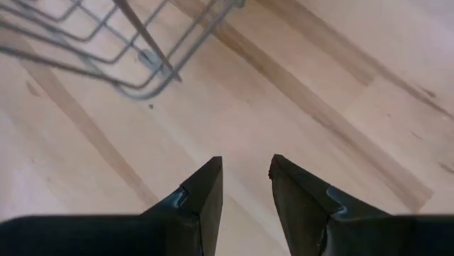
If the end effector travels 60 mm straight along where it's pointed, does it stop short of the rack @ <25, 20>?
yes
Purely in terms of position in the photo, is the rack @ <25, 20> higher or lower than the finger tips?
higher
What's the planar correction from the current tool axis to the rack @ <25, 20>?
17.4 cm left; 7.4 cm up
